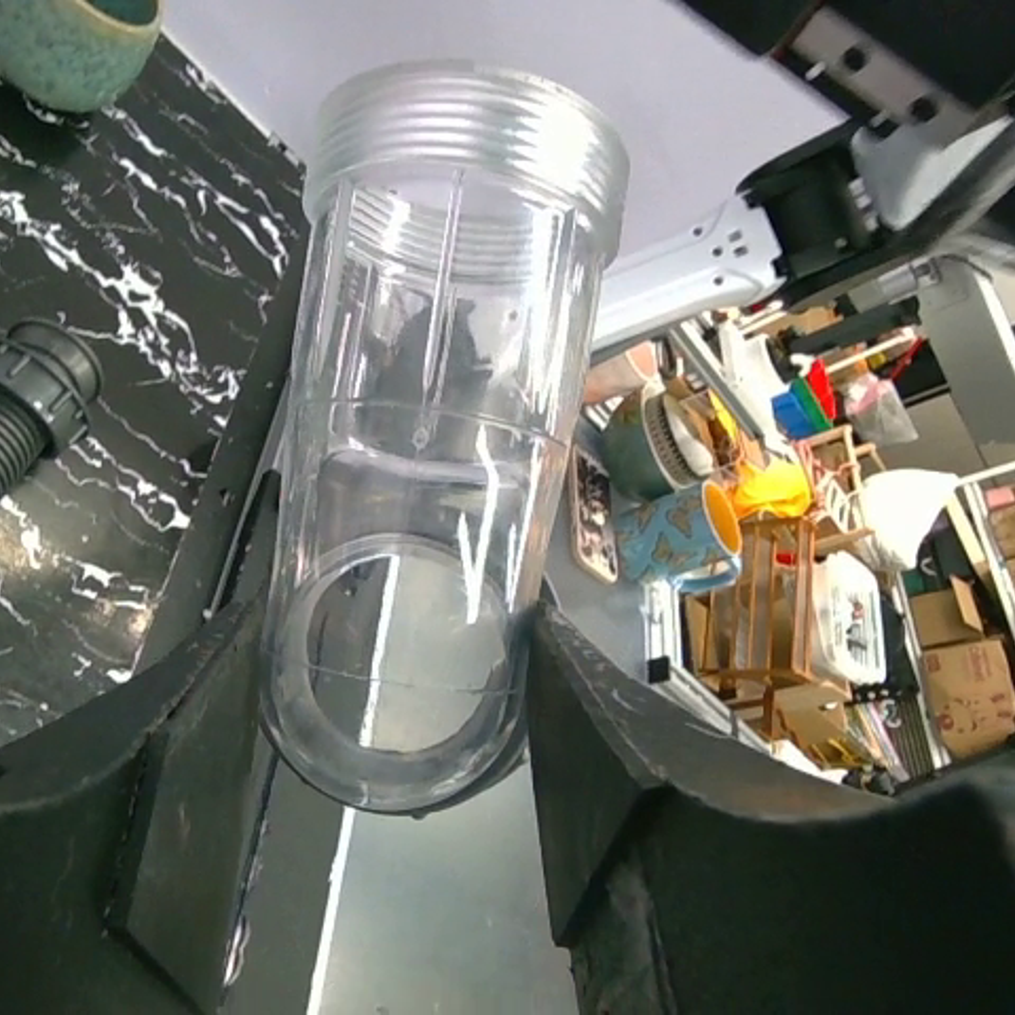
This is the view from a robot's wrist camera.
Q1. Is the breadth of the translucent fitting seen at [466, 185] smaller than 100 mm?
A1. Yes

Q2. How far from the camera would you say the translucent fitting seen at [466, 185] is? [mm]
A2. 123 mm

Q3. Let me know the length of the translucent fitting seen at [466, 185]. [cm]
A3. 11.3 cm

